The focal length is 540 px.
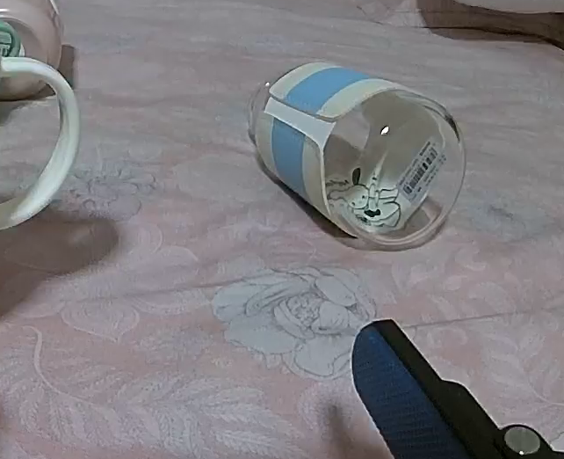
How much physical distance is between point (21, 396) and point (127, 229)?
0.372ft

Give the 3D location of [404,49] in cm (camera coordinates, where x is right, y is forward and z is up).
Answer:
(16.8, 66.1, 22.2)

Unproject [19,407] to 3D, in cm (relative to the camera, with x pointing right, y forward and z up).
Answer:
(-8.1, 15.3, -6.0)

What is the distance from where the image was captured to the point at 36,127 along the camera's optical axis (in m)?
0.338

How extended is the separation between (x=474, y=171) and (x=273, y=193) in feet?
0.556

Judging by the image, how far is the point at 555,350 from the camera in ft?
0.729

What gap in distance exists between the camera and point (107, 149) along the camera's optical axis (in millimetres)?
324

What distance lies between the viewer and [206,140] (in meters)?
0.359

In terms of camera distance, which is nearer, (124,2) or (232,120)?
(232,120)

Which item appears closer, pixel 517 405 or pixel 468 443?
pixel 468 443

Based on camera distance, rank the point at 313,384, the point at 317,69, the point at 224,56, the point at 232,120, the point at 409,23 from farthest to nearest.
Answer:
the point at 409,23 → the point at 224,56 → the point at 232,120 → the point at 317,69 → the point at 313,384

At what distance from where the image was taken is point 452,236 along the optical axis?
0.983 feet

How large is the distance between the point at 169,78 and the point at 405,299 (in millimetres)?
303

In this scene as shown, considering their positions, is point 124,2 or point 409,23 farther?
point 409,23

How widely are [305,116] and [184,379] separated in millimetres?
155

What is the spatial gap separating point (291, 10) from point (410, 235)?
0.566 metres

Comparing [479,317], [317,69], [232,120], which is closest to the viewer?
[479,317]

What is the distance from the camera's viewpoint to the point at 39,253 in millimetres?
225

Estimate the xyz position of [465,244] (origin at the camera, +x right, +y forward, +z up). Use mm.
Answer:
(104, 293, -11)

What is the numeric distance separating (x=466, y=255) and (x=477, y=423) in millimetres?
213

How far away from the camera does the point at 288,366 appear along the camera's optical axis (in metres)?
0.194

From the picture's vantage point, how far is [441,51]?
688 mm

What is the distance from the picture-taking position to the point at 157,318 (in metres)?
0.206
